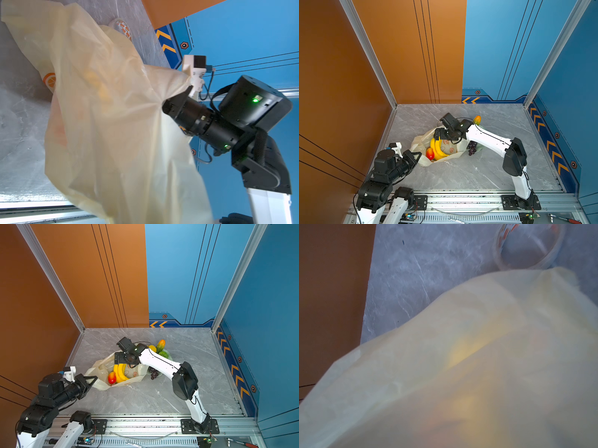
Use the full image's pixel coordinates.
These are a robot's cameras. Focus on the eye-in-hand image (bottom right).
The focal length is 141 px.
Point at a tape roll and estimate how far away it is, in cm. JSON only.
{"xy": [529, 245], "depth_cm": 21.4}
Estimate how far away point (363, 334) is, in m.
0.40
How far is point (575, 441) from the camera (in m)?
0.14
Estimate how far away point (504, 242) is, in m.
0.23
